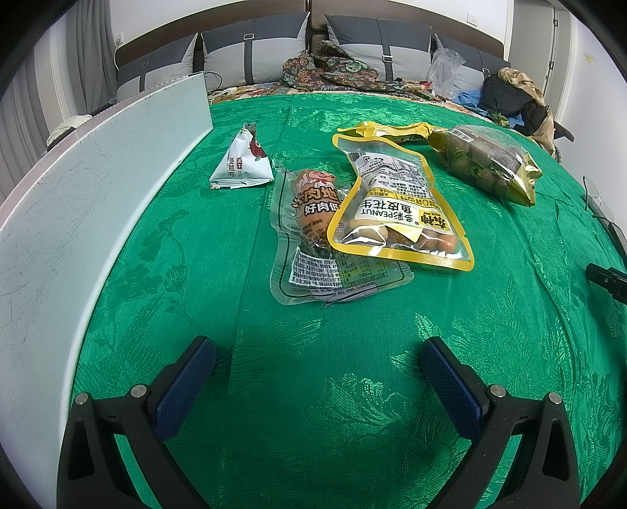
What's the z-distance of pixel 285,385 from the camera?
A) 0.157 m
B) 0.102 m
B
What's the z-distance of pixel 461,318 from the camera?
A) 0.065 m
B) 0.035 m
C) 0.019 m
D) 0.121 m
D
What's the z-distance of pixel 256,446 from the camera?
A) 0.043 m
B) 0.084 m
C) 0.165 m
B
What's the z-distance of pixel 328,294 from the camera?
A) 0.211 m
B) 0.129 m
B
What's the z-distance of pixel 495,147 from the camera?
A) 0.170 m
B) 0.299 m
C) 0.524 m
A
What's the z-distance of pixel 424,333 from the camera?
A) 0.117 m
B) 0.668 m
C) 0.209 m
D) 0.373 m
A
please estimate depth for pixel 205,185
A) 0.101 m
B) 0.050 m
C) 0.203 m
C
